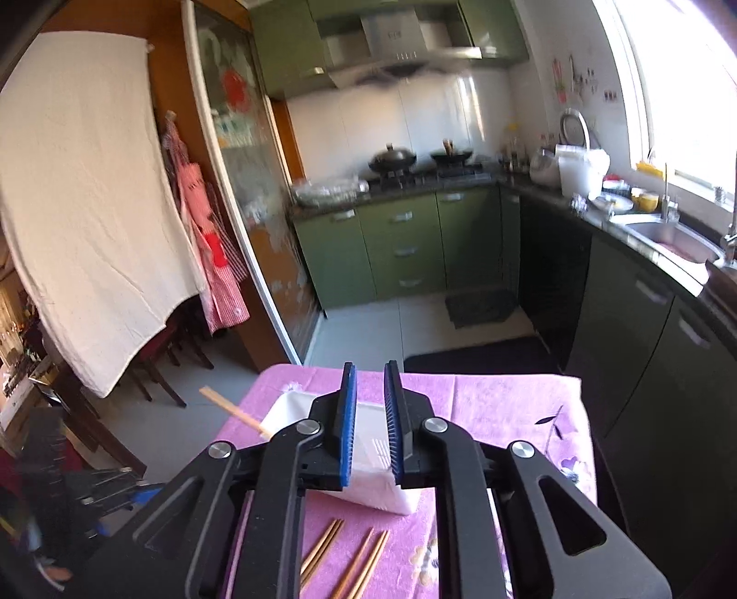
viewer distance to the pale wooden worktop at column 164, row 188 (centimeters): pale wooden worktop not visible
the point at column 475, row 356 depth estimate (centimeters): 142
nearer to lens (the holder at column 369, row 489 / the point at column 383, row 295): holder at column 369, row 489
